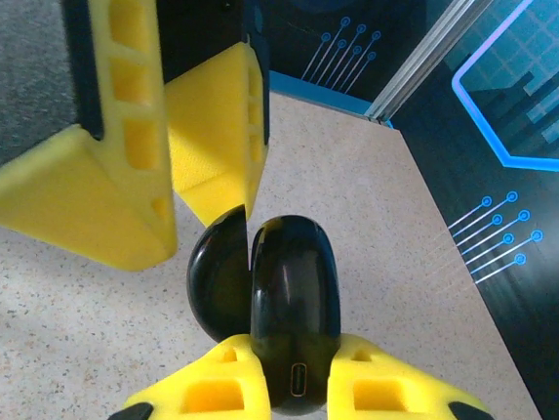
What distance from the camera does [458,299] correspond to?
58.4cm

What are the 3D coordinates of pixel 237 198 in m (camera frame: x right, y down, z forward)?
(-0.014, -0.004, 0.133)

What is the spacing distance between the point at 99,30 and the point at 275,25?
26.72 inches

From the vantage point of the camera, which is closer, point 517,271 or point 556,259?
point 556,259

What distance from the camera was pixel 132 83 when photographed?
76 mm

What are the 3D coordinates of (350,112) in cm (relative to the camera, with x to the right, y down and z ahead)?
(14.7, -20.0, 78.9)

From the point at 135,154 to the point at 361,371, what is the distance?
0.063 metres

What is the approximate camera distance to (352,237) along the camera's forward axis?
0.556 m

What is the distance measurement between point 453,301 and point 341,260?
20.5 cm

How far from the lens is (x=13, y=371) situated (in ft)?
0.955

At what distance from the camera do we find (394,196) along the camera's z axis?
2.198ft

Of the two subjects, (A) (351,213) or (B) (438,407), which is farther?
(A) (351,213)

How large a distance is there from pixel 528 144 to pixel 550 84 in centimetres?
9.2

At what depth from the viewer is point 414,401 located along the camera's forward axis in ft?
0.208

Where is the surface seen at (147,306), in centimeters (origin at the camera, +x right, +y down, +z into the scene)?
(-12.6, 9.2, 36.6)

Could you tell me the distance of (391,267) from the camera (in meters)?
0.558

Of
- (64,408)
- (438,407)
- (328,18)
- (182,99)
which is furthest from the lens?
(328,18)

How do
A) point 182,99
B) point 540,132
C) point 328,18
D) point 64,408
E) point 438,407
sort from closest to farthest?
point 438,407 → point 182,99 → point 64,408 → point 540,132 → point 328,18

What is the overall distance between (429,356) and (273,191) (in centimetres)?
30.3

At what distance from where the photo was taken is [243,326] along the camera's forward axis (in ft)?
0.342

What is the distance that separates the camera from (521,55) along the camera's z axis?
61.4 cm

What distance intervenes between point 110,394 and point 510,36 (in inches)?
30.06

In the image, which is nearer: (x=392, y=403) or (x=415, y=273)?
(x=392, y=403)
